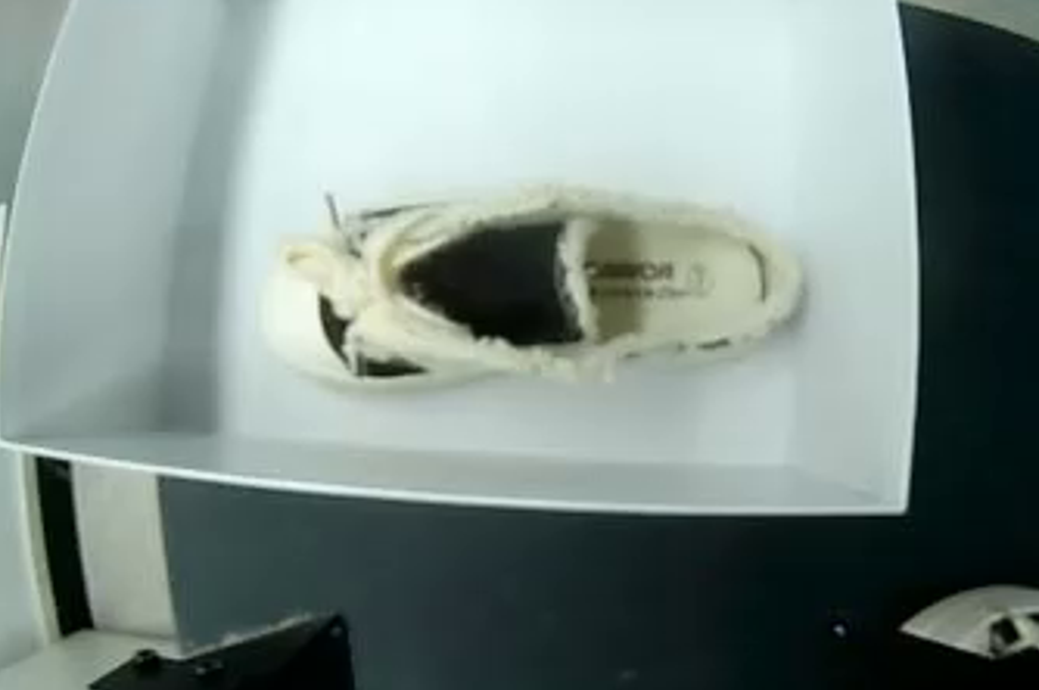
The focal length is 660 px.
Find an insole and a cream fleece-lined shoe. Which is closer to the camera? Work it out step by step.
Insole: pixel (667, 281), depth ≈ 32.0 cm
Cream fleece-lined shoe: pixel (542, 281), depth ≈ 27.6 cm
Compare the depths: 27.6 < 32.0
Answer: cream fleece-lined shoe
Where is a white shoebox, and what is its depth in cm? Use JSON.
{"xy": [474, 1], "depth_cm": 33.8}
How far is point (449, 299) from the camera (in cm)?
28.1
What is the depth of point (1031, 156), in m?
0.35
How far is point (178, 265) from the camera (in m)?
0.34
